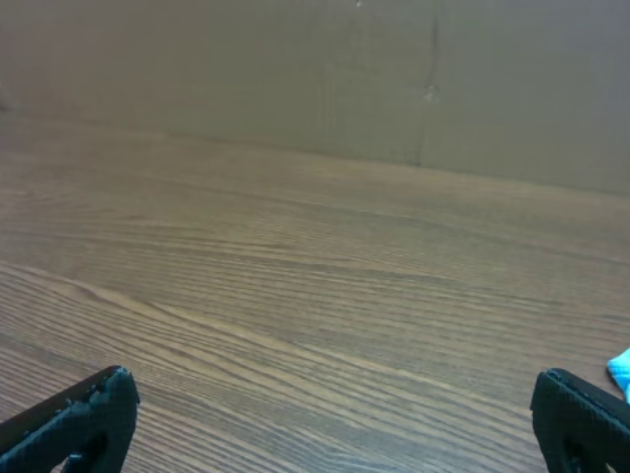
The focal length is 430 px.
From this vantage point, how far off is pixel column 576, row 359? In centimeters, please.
Maybe 31.3 centimeters.
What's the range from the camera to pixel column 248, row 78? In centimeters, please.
Around 64.2 centimeters.
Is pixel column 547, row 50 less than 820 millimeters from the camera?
yep
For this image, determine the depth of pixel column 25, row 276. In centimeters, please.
Its depth is about 41.7 centimeters.
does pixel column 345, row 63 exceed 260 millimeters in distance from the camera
yep
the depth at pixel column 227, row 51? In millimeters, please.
The depth is 632 millimeters.
